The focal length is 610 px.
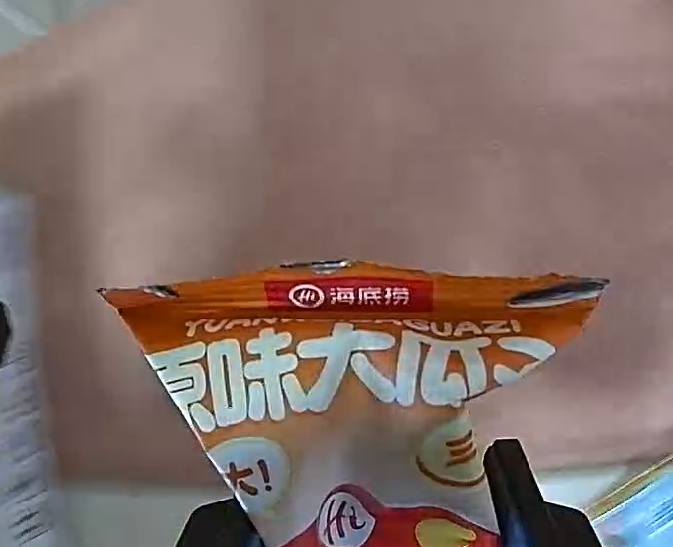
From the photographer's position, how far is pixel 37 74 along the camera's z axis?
29.8 centimetres

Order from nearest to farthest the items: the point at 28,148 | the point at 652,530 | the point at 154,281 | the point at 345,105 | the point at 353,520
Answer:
the point at 353,520 < the point at 652,530 < the point at 345,105 < the point at 154,281 < the point at 28,148

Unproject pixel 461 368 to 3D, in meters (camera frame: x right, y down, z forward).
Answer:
(0.020, 0.015, 0.097)

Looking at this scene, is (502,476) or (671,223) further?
(671,223)

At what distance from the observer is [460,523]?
0.093 meters

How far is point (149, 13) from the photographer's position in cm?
27.7

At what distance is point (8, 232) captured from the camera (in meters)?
0.276

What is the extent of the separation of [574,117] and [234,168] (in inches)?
5.61

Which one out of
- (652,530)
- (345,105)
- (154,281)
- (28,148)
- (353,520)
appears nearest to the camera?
(353,520)

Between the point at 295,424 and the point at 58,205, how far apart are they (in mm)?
245

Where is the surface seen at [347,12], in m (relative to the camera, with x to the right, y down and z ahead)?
(0.003, -0.113, 0.246)

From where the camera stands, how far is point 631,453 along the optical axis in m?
0.207

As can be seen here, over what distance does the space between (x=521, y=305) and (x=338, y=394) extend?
34 mm

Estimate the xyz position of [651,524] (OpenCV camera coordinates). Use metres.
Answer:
(0.119, 0.095, 0.195)

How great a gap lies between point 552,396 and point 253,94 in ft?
0.579

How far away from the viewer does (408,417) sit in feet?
0.312

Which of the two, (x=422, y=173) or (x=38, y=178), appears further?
(x=38, y=178)

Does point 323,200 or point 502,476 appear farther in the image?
point 323,200

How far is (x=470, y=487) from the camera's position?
0.309 feet

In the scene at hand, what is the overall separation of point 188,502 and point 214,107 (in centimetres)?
18.0

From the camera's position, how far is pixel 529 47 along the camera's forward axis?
0.223 metres

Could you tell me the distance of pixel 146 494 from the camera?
10.58 inches

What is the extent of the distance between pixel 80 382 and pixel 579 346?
0.230 m
